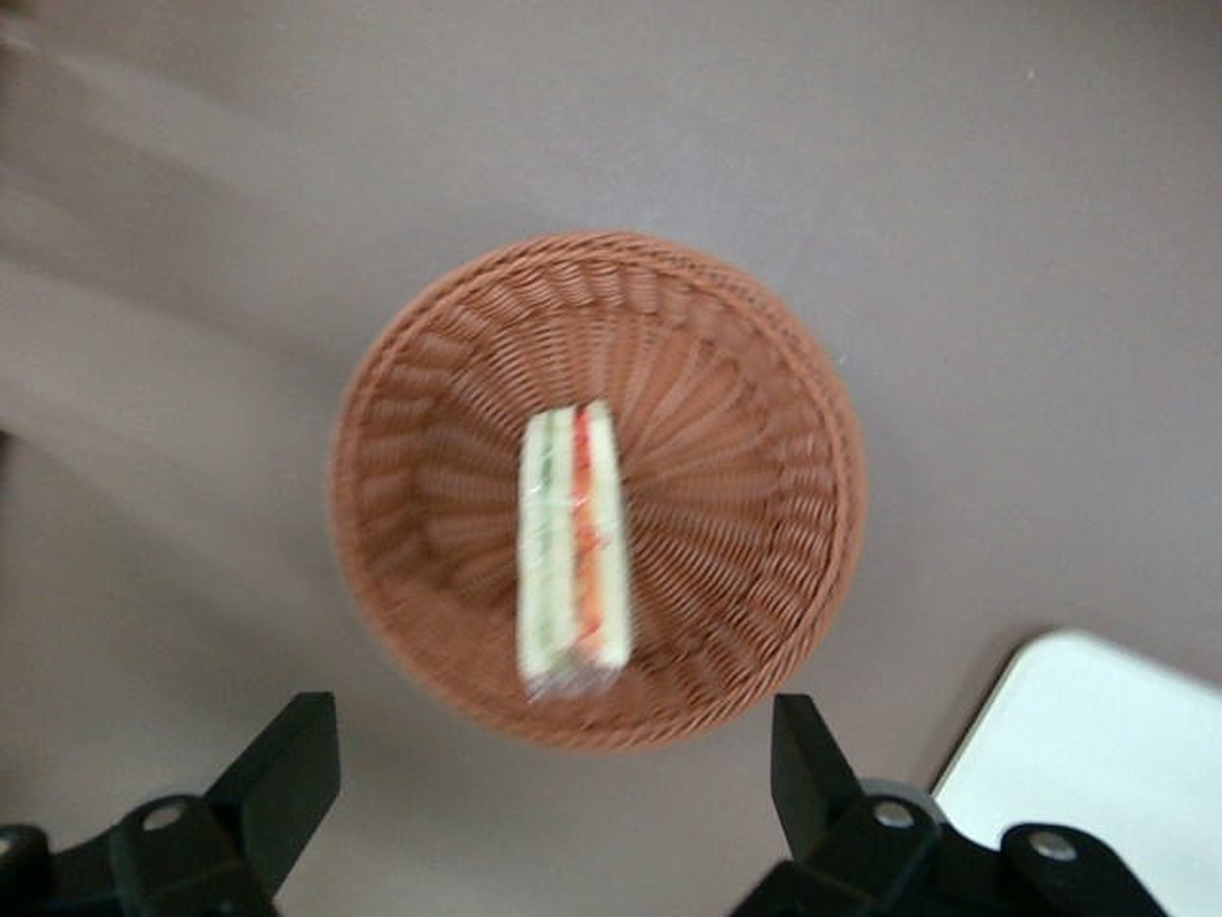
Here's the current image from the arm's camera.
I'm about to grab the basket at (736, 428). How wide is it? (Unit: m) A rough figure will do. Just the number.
0.29
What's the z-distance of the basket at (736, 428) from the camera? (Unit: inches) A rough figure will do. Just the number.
17
